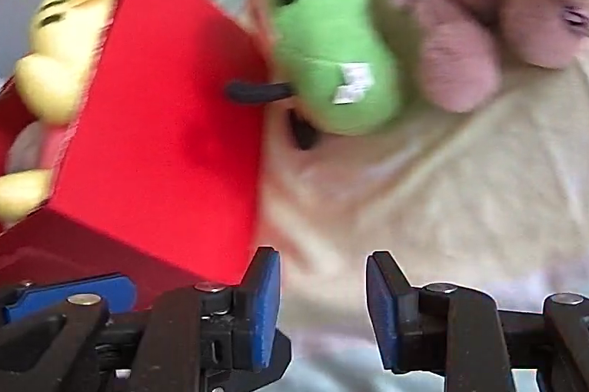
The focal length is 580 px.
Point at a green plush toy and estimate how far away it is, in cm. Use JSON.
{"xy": [333, 42], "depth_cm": 28.3}
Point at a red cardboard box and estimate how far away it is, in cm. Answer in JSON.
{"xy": [161, 122], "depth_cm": 30.8}
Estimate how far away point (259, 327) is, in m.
0.094
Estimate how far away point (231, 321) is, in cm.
9.3
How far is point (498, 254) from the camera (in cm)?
22.2
